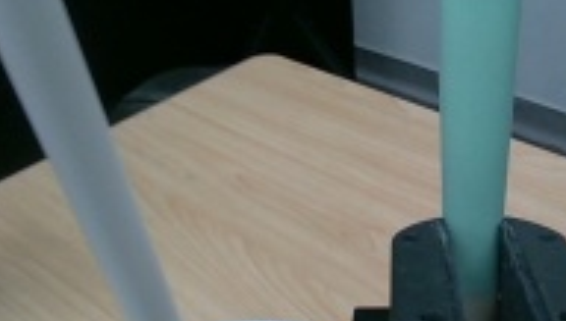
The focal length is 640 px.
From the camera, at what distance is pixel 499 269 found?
0.094 metres

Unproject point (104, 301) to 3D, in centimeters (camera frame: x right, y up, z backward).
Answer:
(-11.7, -9.6, -45.2)

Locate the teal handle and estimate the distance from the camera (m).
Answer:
[479, 101], 0.084 m

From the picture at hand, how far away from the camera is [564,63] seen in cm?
143.1

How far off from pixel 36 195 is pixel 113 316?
17.2cm

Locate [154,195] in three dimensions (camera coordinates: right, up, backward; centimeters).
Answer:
(-10.0, -3.0, -54.7)

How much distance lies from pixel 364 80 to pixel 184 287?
148.4cm

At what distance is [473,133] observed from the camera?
86 mm

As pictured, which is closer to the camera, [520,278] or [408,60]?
[520,278]

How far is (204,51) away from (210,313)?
56.23 inches

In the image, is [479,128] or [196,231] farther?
[196,231]

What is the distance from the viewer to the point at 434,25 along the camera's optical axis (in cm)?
166.6

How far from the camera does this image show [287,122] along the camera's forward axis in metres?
0.613

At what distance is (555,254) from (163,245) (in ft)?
1.405

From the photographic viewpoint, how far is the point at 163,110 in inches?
26.07

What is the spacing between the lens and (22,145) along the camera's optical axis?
63.20 inches

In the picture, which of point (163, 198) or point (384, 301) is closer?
point (384, 301)

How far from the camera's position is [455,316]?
0.241 feet
